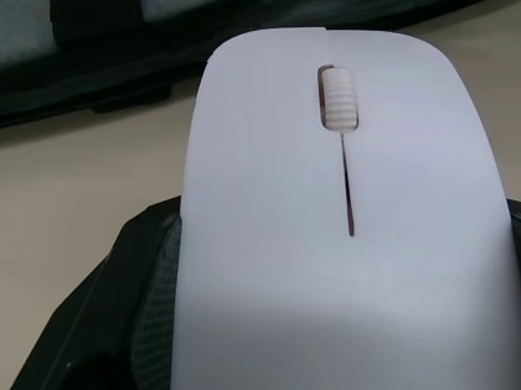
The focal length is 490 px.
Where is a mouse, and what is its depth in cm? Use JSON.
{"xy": [351, 316], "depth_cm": 6.9}
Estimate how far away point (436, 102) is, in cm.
9.1
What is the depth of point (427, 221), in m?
0.077
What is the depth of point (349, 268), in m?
0.072
